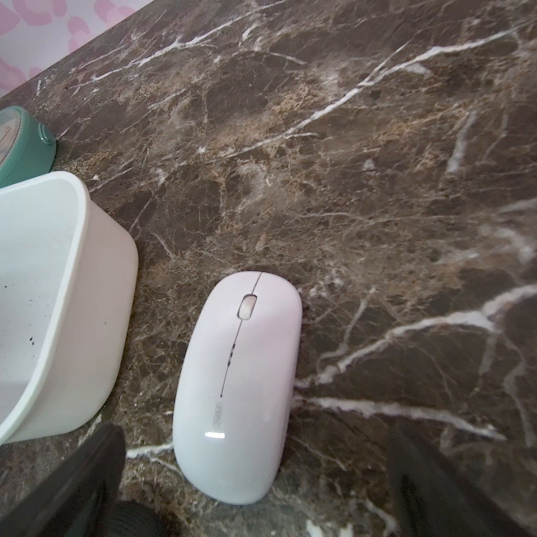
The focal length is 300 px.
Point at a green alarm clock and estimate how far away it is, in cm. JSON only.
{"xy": [10, 151], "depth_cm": 31.7}
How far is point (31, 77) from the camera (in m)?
0.516
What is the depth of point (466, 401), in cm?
13.5
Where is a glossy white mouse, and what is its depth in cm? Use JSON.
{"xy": [233, 396], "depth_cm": 14.3}
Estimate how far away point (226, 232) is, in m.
0.219
